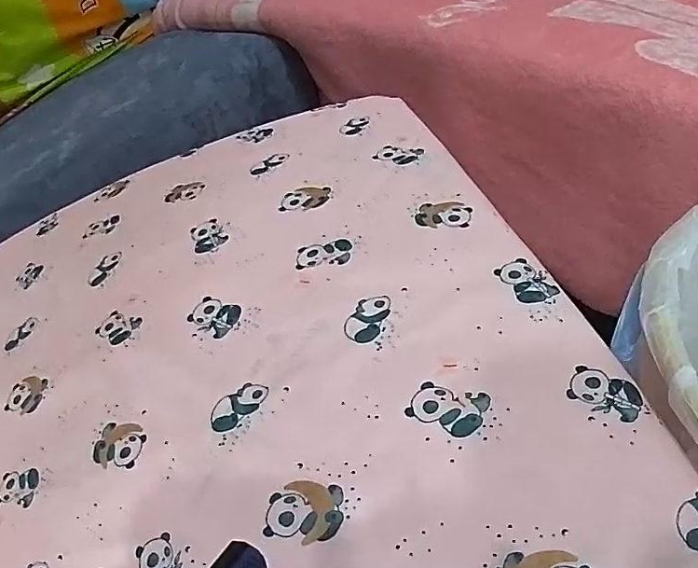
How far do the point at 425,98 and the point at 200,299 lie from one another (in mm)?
334

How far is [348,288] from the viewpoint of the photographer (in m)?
0.312

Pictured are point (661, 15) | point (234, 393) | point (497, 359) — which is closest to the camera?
point (497, 359)

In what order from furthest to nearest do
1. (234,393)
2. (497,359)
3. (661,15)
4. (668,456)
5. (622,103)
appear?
(661,15) > (622,103) > (234,393) > (497,359) > (668,456)

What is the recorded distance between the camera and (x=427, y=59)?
52.6 centimetres

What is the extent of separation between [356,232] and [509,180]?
237 millimetres

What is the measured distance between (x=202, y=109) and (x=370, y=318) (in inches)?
20.97

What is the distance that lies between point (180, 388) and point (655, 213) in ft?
1.173

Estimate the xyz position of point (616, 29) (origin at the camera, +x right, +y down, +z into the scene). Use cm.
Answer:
(21.2, -23.0, 42.4)

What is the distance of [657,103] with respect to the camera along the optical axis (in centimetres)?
36.1

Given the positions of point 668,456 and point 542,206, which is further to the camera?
point 542,206

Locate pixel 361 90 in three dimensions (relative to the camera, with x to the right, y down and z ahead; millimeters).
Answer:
(5, -224, 647)

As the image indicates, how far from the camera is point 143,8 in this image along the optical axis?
3.143 feet

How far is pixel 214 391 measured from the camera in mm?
281

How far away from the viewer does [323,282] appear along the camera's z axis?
1.052ft

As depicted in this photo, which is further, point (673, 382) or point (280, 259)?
point (280, 259)

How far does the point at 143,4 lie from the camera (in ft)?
3.118

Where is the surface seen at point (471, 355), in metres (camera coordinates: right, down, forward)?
(0.056, 0.033, 0.258)

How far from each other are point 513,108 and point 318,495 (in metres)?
0.378

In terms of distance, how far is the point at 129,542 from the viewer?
229 mm

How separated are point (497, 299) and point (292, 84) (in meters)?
0.602

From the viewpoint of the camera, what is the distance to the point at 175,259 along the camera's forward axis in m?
0.374

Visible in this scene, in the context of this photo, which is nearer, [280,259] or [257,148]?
[280,259]
